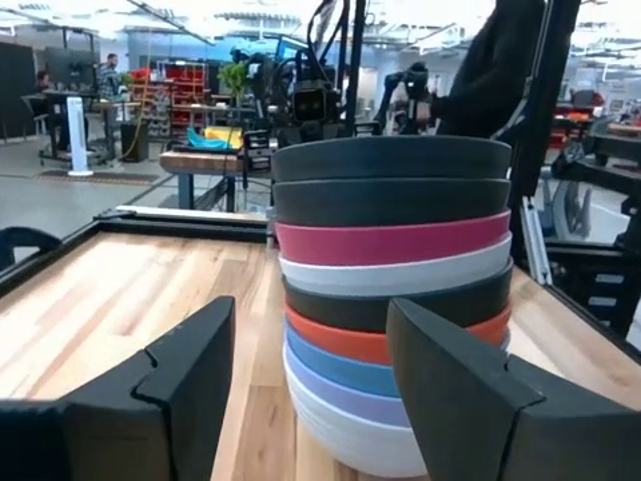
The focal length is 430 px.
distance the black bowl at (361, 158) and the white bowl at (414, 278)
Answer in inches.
Somewhere around 2.6 inches.

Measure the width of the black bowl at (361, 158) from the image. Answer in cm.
Just about 2.0 centimeters.

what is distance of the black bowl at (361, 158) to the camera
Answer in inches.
8.6 inches, roughly.

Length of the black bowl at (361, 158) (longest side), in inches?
Roughly 5.1 inches.

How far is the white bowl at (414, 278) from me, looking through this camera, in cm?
Close to 21.6 centimeters.

